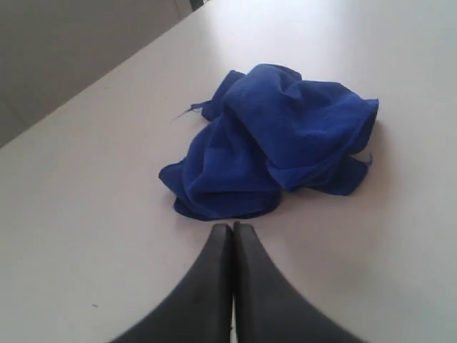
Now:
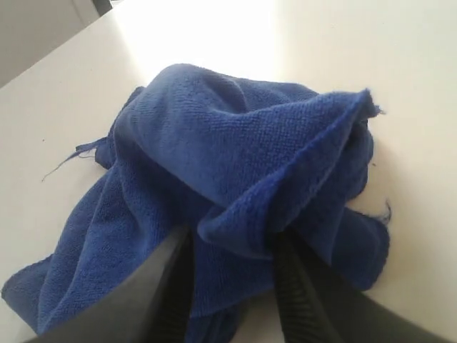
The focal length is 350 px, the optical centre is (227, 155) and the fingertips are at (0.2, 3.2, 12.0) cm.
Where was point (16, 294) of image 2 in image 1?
[167, 177]
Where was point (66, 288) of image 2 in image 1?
[196, 176]
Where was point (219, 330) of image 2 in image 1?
[270, 200]
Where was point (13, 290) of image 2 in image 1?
[165, 175]
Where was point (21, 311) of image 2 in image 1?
[170, 185]
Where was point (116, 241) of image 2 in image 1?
[222, 156]
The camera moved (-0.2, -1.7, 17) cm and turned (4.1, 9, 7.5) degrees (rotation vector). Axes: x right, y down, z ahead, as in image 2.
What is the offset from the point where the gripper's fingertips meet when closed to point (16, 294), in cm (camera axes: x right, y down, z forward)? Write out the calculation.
Same point in image 1: (167, 177)
Lens distortion: small
With the camera's turn undone = (167, 177) rotated by (-4.1, -9, -7.5) degrees = (113, 215)
Shift in x = 113 − 16 = 97 px
Pixels from centre = 113 − 227 = -114 px
Depth = (focal length × move right − pixels from centre × move ahead) ÷ shift = (350 × (-0.2) − (-114) × 17) ÷ 97 = (-70 − (-1938)) ÷ 97 = 1868 ÷ 97 = 19.3 cm
Right of the camera ≈ -11.4 cm
Down from the camera ≈ 7.6 cm
From the fingertips = (right, down, depth) − fingertips = (-11.4, 7.6, 19.3) − (0.2, 3.2, 12.0) = (-11.6, 4.4, 7.3) cm
Would the fingertips close on that exact spot? no
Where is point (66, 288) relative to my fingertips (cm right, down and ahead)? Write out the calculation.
Same point in image 1: (196, 176)
Lens distortion: small
With the camera's turn undone = (196, 176) rotated by (-4.1, -9, -7.5) degrees = (144, 210)
Shift in x = 144 − 66 = 78 px
Pixels from centre = 144 − 227 = -83 px
Depth = (focal length × move right − pixels from centre × move ahead) ÷ shift = (350 × (-0.2) − (-83) × 17) ÷ 78 = (-70 − (-1411)) ÷ 78 = 1341 ÷ 78 = 17.2 cm
Right of the camera ≈ -7.8 cm
Down from the camera ≈ 6.4 cm
From the fingertips = (right, down, depth) − fingertips = (-7.8, 6.4, 17.2) − (0.2, 3.2, 12.0) = (-8.0, 3.2, 5.2) cm
Would the fingertips close on that exact spot? no
